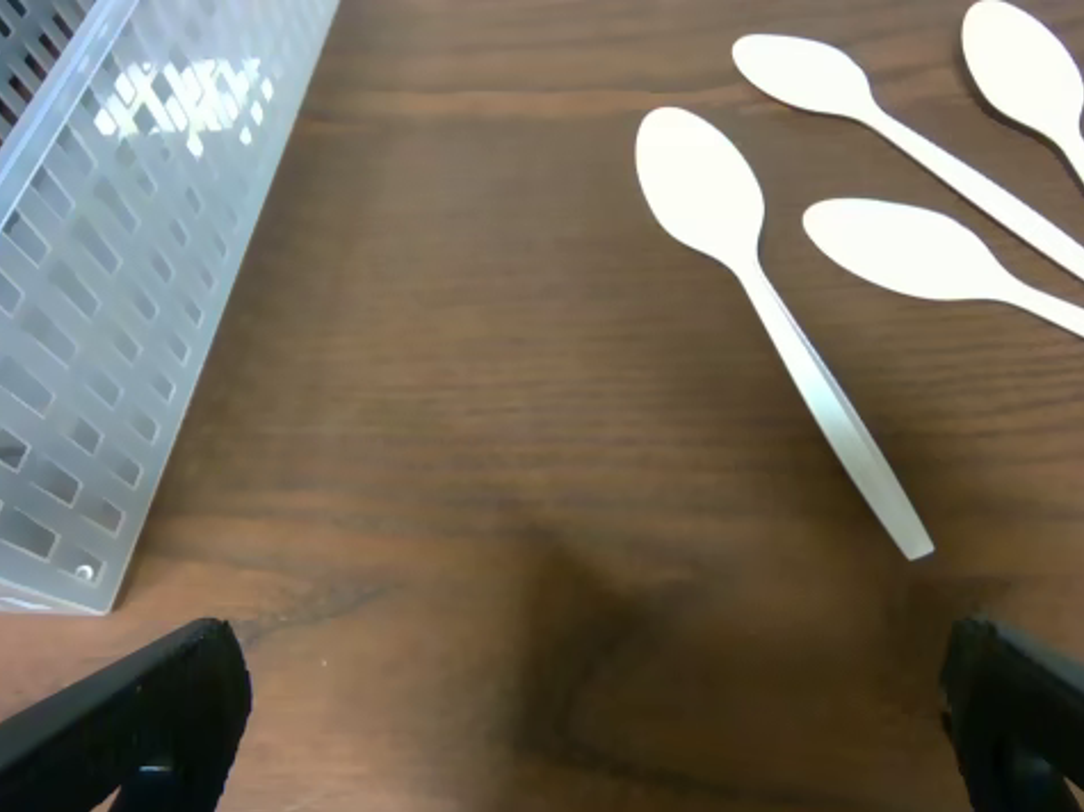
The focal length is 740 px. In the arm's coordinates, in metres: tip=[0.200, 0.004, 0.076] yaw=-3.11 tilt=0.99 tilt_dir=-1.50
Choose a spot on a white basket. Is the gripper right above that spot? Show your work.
White basket: at (76, 122)
Where the gripper would land: (606, 762)
Gap right in the picture ≈ -0.122 m
Gap up in the picture ≈ 0.131 m
Picture right, in the arm's axes = (cos(yaw), sin(yaw)) = (cos(-3.11), sin(-3.11)) = (-1.000, -0.032)
Picture up, in the arm's axes = (-sin(yaw), cos(yaw)) = (0.032, -1.000)
Move = gap right × picture right + gap up × picture up = -0.122 × (-1.000, -0.032) + 0.131 × (0.032, -1.000) = (0.126, -0.127) m
Target = tip + move = (0.200, 0.004) + (0.126, -0.127) = (0.326, -0.123) m
Distance to move = √(0.126² + (-0.127)²) = 0.179 m
Lined up (within 0.02 m)? 0.179 ≥ 0.02, so no
